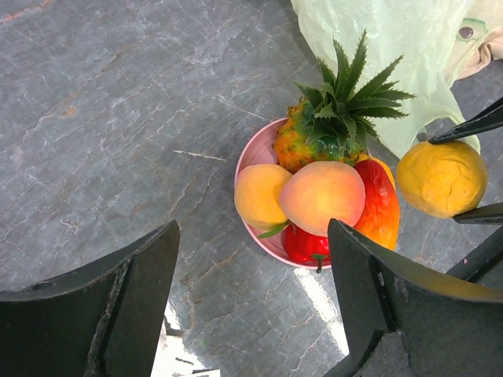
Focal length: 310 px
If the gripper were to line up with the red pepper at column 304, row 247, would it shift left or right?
That's right.
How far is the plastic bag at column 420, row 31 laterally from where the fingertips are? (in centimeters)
From here, 21.7 centimeters to the right.
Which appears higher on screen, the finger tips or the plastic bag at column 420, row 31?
The plastic bag at column 420, row 31 is higher in the image.
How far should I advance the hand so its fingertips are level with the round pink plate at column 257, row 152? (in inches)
8.2 inches along the approach axis.
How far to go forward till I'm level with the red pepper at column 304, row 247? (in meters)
Roughly 0.086 meters ahead of the tips.
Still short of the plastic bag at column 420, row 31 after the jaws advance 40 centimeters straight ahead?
nope
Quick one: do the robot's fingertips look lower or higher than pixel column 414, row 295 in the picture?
In the picture, the robot's fingertips appear higher than pixel column 414, row 295.
